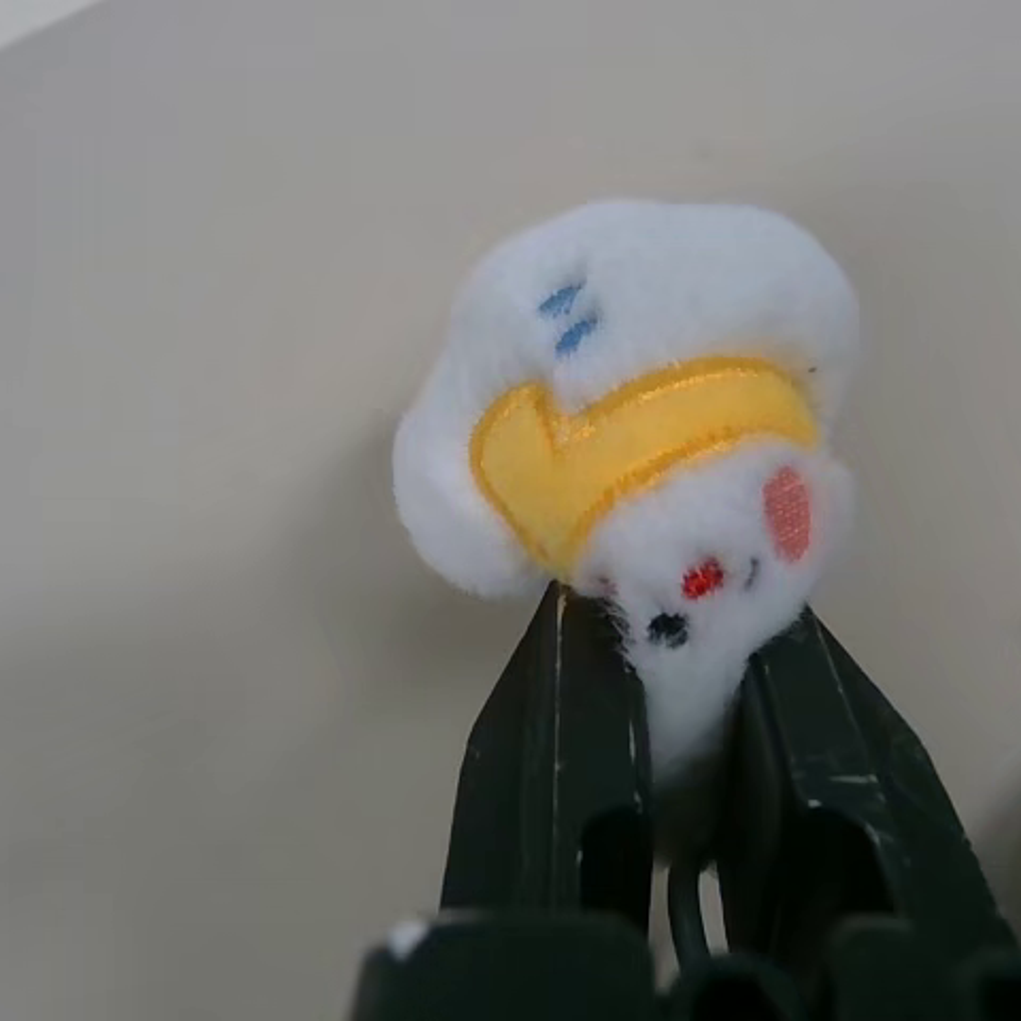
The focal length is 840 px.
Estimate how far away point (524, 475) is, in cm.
8.0
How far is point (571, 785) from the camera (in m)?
0.06
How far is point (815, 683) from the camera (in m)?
0.07
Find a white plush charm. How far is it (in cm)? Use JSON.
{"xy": [630, 437], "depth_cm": 7.4}
